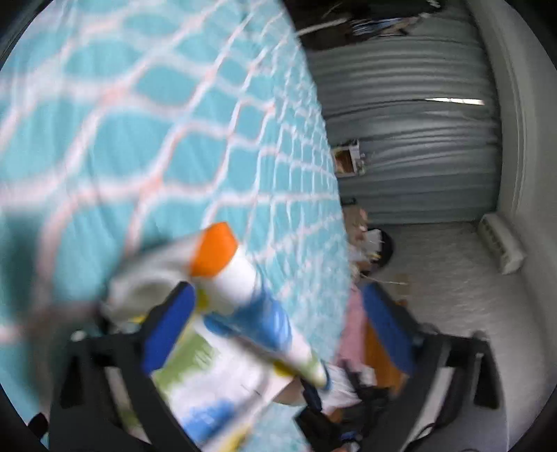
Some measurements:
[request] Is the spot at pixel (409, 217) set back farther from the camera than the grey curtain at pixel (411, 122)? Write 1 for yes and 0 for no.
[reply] 1
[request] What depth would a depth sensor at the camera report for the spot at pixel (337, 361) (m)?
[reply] 0.85m
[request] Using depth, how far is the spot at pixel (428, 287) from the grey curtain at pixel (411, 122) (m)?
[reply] 1.47m
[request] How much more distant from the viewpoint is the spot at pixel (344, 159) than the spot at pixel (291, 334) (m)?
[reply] 1.70m
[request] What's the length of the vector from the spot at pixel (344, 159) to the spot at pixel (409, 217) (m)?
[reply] 0.97m
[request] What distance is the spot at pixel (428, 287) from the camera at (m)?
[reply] 1.38m
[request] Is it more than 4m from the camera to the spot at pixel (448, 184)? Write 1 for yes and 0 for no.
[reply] 0
